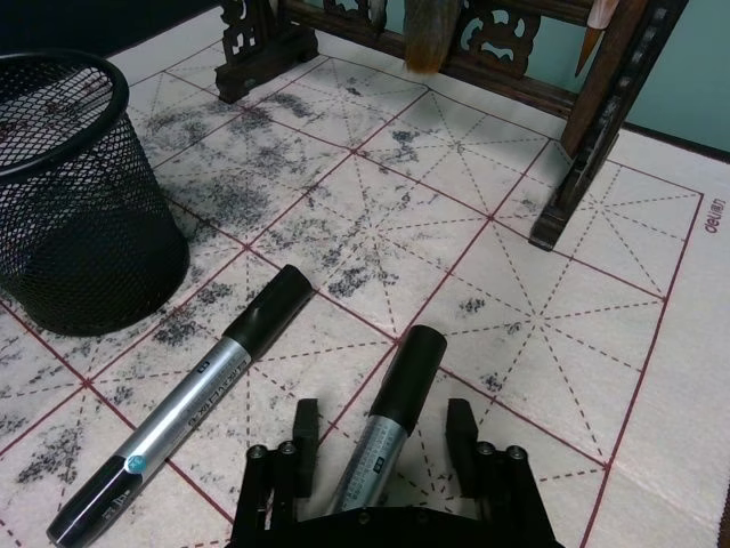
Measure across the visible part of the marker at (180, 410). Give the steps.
Physical size ≈ 1.7 cm
Opposite edges: (166, 398), (196, 425)
Size in pixels = sqrt((196 - 166)^2 + (425 - 398)^2) = 40 px
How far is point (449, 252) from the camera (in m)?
0.244
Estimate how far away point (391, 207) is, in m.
0.265
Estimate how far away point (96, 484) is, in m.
0.159
